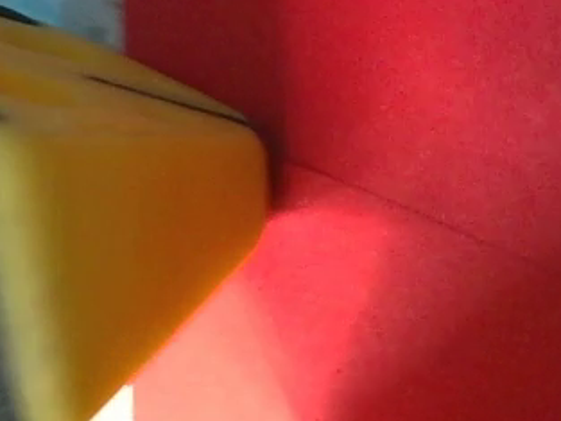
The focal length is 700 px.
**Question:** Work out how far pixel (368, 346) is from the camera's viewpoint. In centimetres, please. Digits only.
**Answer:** 8.9

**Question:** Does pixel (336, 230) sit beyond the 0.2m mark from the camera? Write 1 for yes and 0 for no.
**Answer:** 0

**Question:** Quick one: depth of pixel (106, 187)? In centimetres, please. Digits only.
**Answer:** 6.2

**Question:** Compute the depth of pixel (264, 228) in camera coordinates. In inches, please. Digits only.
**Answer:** 3.7

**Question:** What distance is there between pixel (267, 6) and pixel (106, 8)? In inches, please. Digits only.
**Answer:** 1.1

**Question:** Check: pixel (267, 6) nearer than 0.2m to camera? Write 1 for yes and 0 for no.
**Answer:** 1

